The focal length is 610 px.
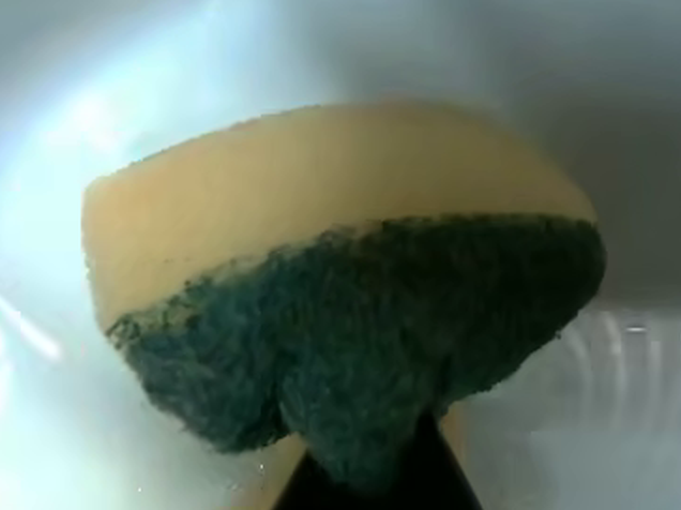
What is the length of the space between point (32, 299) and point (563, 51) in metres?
0.096

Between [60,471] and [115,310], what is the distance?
0.032 meters

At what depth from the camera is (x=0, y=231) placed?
9.9cm

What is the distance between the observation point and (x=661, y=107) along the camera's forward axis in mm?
101

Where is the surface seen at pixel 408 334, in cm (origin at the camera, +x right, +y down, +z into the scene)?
(0.9, 1.1, 8.2)

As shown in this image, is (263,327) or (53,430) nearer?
(263,327)

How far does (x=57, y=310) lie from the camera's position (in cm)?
10.3

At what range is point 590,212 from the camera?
0.106 meters

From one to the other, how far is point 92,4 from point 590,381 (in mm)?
105

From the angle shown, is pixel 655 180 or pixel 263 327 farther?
pixel 655 180

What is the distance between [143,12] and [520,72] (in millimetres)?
59

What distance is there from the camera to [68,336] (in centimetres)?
10.5

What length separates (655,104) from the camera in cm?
10.1

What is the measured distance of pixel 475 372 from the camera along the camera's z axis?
8.7 centimetres

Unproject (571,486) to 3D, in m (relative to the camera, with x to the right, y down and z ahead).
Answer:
(0.045, 0.045, 0.117)

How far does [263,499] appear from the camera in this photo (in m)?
0.112
